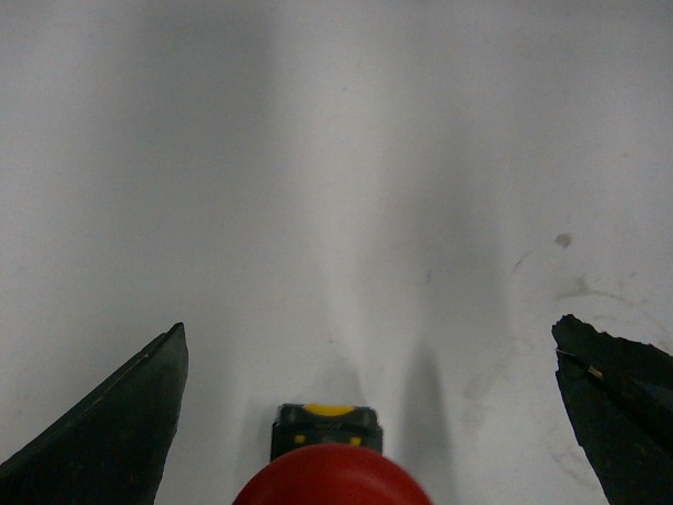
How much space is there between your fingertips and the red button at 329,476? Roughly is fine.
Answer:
Around 0.03 metres, I'd say.
